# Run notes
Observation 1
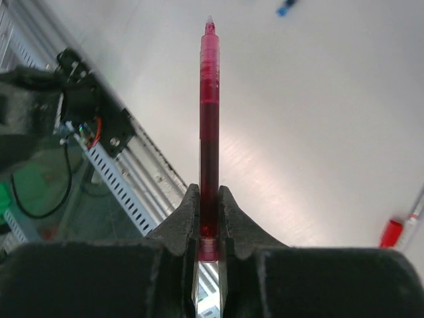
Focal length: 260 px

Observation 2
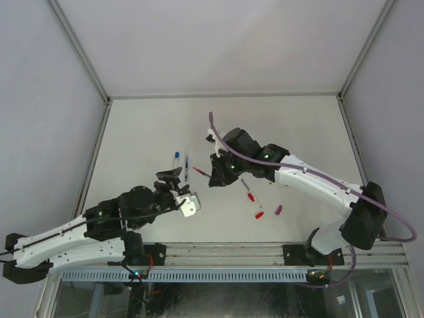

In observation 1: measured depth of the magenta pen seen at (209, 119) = 12.3 centimeters.
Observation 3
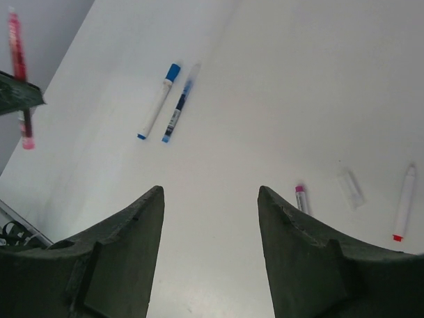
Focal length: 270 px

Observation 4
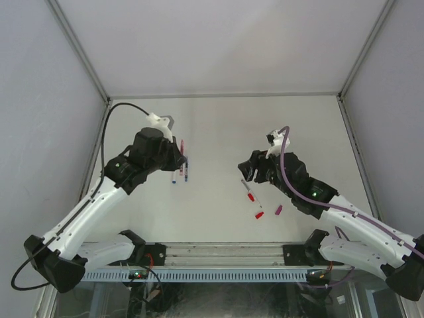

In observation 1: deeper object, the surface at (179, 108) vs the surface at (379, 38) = The surface at (179, 108).
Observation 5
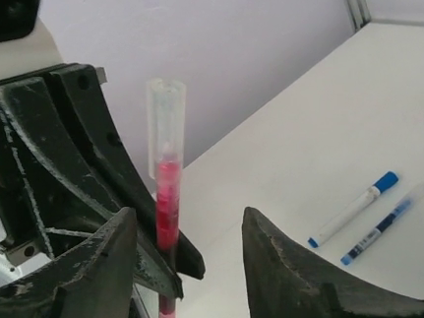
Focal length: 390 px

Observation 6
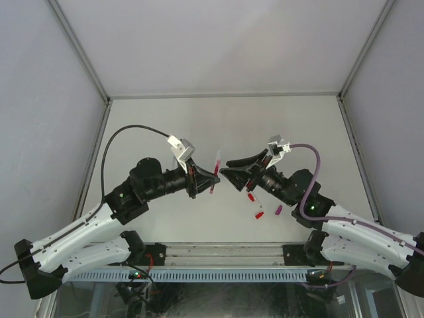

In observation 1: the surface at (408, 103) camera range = 24.7 centimeters.
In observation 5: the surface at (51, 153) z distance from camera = 17.5 centimeters.
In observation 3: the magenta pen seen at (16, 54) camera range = 22.1 centimeters.
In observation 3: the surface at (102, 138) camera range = 51.3 centimeters.
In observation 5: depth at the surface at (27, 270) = 43.6 centimeters.
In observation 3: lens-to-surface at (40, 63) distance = 67.3 centimeters.
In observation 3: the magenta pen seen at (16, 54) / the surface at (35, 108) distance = 48.8 centimeters.
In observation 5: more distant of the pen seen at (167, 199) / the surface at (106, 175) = The surface at (106, 175).
